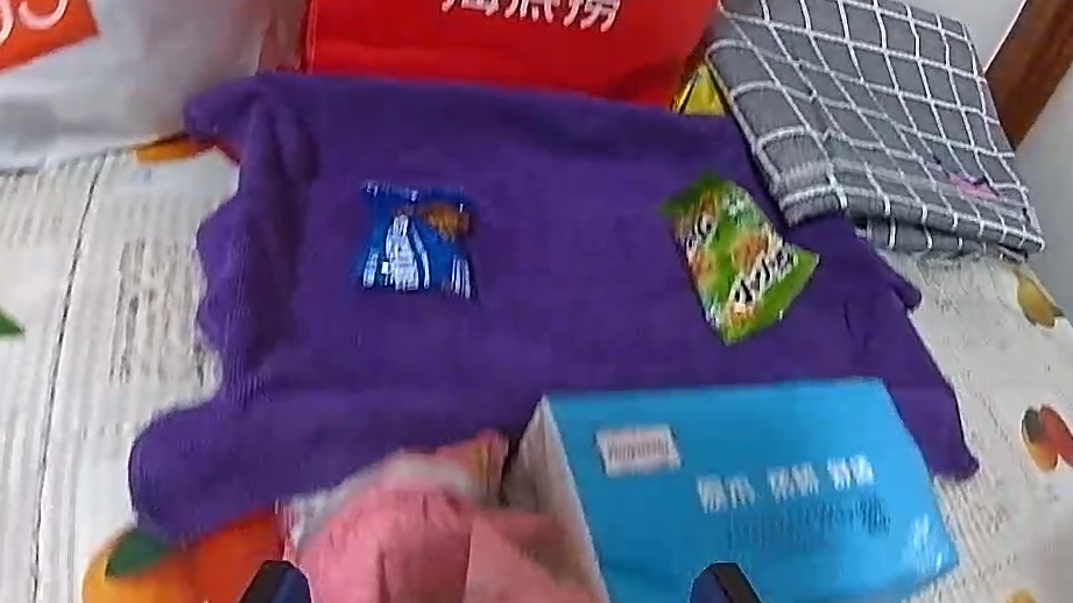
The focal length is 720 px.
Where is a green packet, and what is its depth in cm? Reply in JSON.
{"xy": [735, 257], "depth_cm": 32.9}
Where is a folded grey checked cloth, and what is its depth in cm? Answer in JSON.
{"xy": [875, 106], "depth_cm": 45.4}
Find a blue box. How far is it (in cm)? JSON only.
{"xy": [747, 503], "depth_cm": 21.5}
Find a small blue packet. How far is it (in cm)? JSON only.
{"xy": [415, 240], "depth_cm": 30.5}
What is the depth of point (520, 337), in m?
0.309
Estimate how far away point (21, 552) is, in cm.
20.4
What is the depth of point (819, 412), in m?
0.248
